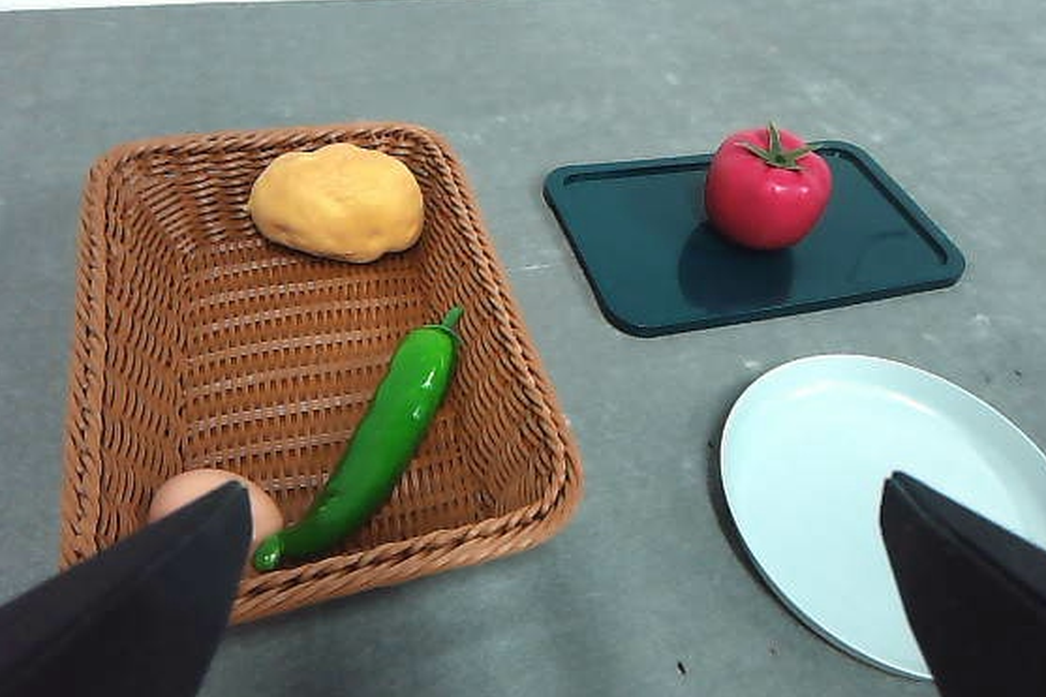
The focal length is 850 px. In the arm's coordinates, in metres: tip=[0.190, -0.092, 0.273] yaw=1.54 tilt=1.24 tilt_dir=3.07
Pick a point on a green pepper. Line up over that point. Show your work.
Green pepper: at (380, 440)
Spot straight below the gripper: below the image
Error right in the image ≈ -0.064 m
Error up in the image ≈ 0.179 m
Image right, in the arm's axes = (cos(yaw), sin(yaw)) = (cos(1.54), sin(1.54)) = (0.031, 1.000)
Image up, in the arm's axes = (-sin(yaw), cos(yaw)) = (-1.000, 0.031)
Move = error right × image right + error up × image up = -0.064 × (0.031, 1.000) + 0.179 × (-1.000, 0.031) = (-0.181, -0.058) m
New position = tip + move = (0.190, -0.092) + (-0.181, -0.058) = (0.009, -0.150) m
Distance to move = √((-0.181)² + (-0.058)²) = 0.190 m
Already lined up (within 0.02 m)? 0.190 ≥ 0.02, so no
